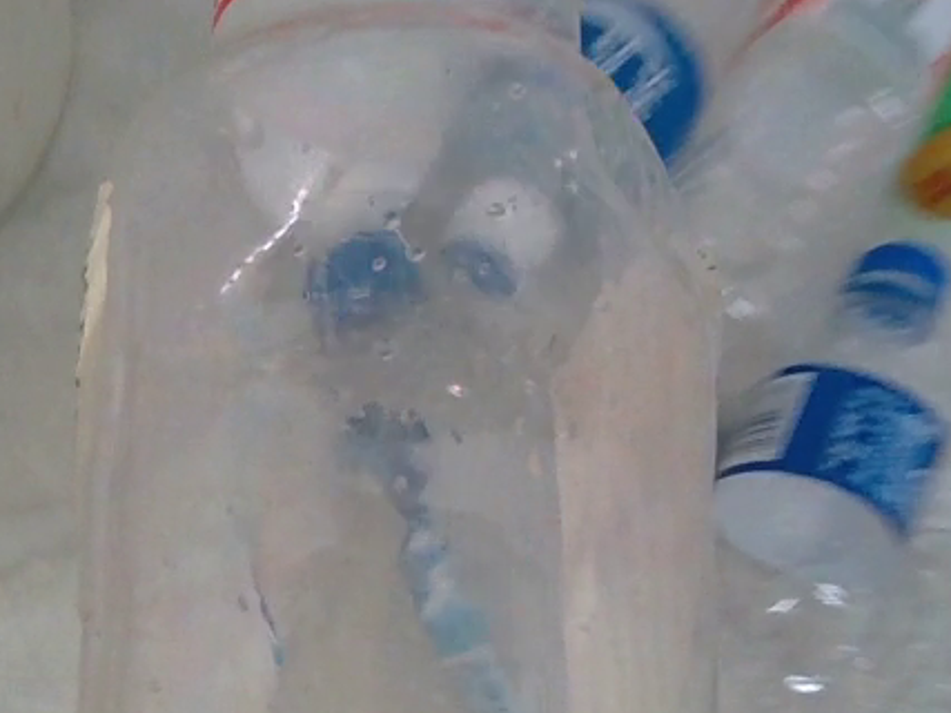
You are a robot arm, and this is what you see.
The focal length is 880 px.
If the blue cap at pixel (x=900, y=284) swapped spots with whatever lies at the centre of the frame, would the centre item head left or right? Right.
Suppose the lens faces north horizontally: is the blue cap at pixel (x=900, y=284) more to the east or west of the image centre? East.
